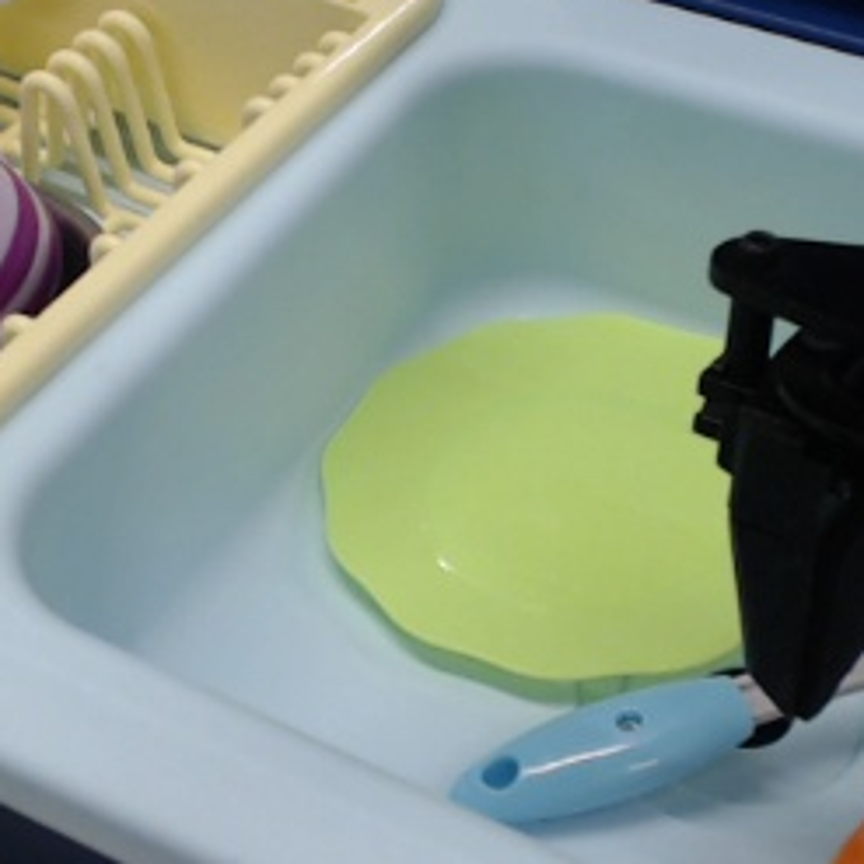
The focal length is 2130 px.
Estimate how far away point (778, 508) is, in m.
0.29
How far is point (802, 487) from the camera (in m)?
0.28
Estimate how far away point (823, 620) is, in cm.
29.9
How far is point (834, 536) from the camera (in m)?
0.29
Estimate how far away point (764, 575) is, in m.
0.29
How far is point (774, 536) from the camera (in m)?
0.29
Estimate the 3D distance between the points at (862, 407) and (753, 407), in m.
0.02
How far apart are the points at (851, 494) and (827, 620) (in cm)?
2.5
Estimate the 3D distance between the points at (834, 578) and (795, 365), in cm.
3.2
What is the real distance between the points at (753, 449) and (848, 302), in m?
0.02
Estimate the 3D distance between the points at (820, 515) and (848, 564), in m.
0.02
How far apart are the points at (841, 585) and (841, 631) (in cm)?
1.1
